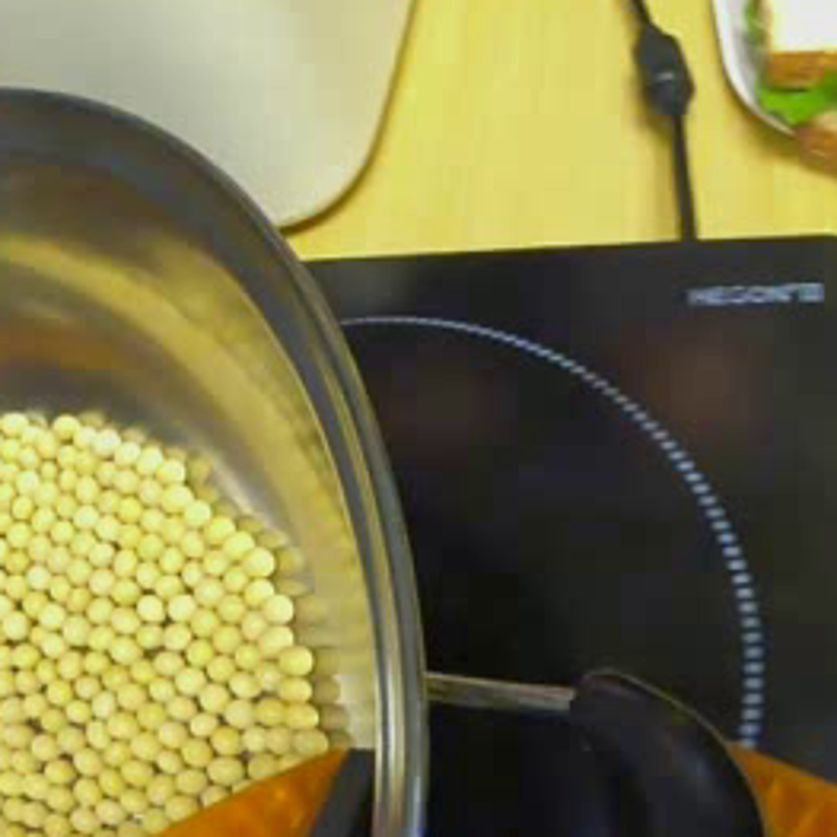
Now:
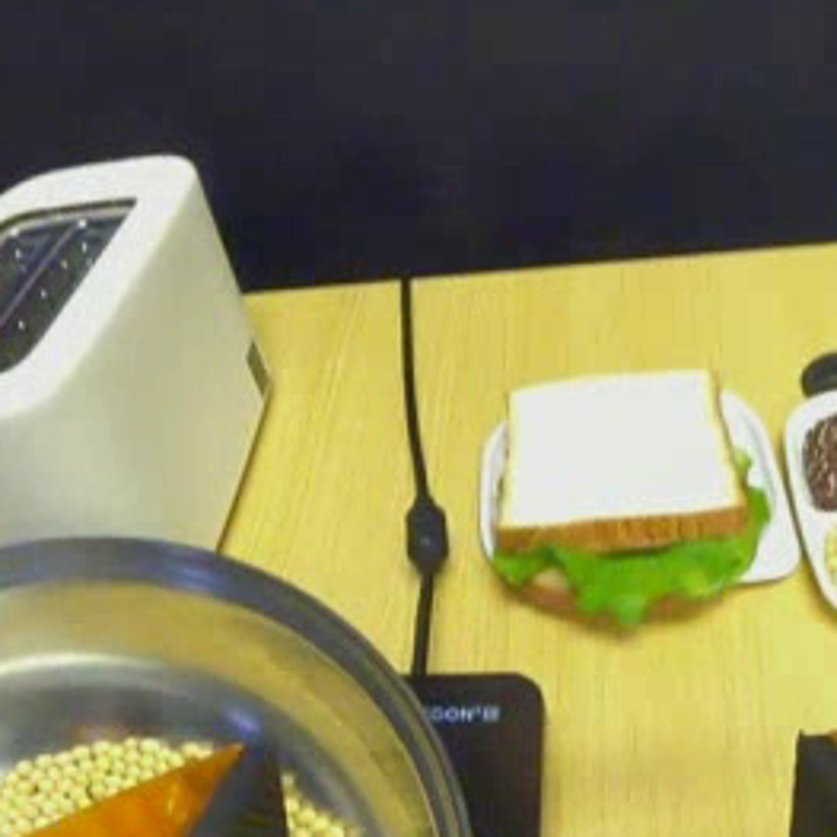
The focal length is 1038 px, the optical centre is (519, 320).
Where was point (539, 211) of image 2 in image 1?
out of view
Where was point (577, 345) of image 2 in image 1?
out of view
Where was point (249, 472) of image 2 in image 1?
[415, 11]
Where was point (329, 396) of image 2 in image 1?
out of view
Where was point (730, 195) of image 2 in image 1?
out of view
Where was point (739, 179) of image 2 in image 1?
out of view
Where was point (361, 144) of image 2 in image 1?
out of view
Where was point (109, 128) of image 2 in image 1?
out of view
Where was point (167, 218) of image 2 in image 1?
out of view
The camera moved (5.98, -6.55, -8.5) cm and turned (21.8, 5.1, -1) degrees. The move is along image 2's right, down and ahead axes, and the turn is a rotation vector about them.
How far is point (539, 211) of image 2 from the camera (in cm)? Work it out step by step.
Same point in image 1: out of view, so can't triangulate
Depth: about 82.4 cm
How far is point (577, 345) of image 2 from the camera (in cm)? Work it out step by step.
Same point in image 1: out of view, so can't triangulate
Depth: about 60.9 cm
